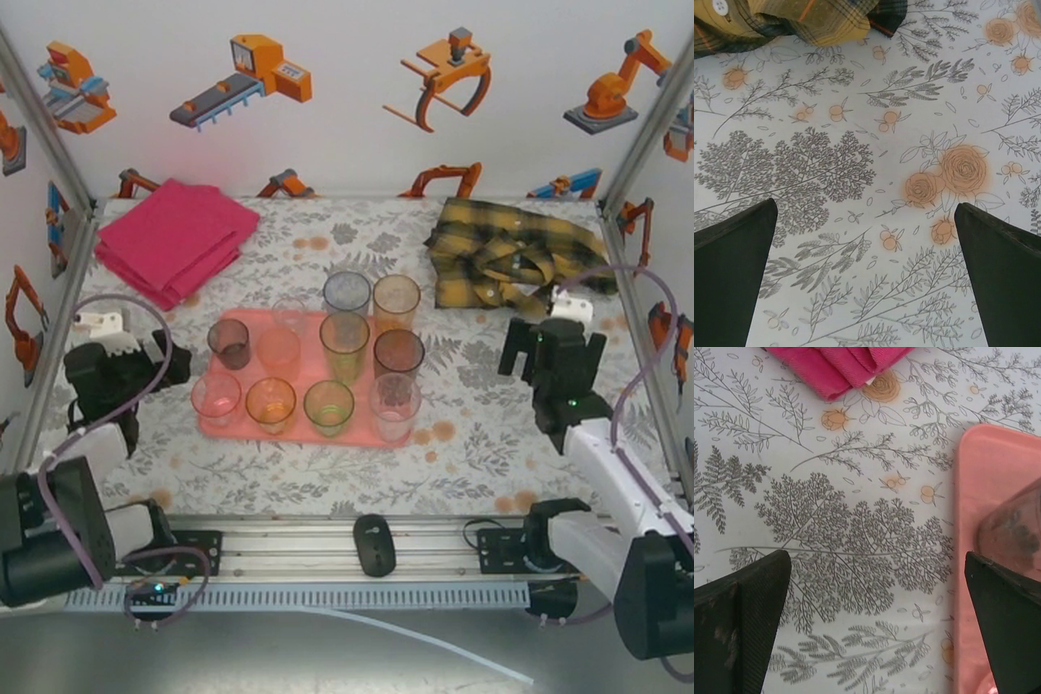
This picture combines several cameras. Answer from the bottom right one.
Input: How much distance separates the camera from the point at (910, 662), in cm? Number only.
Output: 18.7
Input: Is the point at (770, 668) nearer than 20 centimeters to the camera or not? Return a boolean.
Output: True
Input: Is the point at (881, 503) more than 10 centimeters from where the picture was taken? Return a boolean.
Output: True
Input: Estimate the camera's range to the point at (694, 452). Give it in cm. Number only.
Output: 19.0
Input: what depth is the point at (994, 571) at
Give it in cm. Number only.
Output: 11.0
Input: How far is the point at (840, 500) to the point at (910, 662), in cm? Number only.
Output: 12.1
